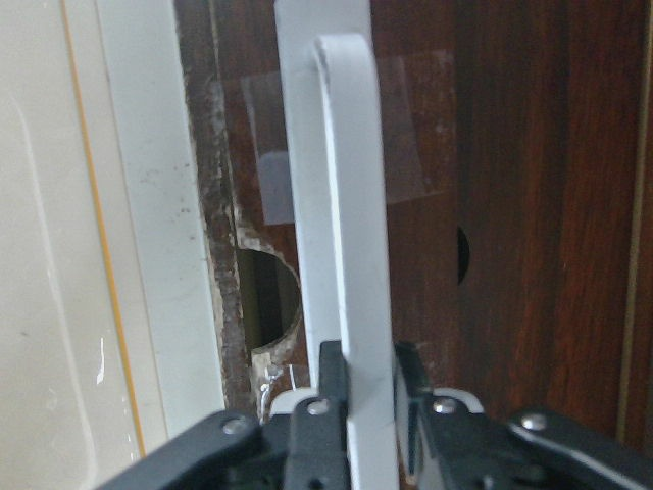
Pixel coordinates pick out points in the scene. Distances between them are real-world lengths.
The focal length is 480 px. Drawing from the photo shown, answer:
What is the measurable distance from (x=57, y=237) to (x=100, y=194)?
0.081 feet

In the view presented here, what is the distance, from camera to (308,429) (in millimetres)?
100

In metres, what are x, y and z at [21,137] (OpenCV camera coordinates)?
(-0.119, -0.040, 0.181)

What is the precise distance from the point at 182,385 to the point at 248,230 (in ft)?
0.253

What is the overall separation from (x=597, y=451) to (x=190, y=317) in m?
0.158

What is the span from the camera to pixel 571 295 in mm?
220

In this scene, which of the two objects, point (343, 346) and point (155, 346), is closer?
point (343, 346)

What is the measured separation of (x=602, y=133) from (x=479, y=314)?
95mm

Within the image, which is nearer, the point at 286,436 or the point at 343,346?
the point at 286,436

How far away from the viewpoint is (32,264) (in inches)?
7.54

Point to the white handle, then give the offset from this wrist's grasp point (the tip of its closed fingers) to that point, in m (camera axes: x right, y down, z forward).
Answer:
(352,203), offset (-0.007, -0.049, -0.032)

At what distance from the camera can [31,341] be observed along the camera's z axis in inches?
7.81

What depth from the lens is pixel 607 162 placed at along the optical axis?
0.685 feet

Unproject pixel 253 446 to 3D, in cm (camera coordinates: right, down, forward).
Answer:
(-1.8, 4.4, 10.3)

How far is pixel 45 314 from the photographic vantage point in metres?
0.196

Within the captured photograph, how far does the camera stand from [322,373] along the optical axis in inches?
5.10

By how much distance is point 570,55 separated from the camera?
19.7 cm

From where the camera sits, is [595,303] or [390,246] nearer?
[390,246]
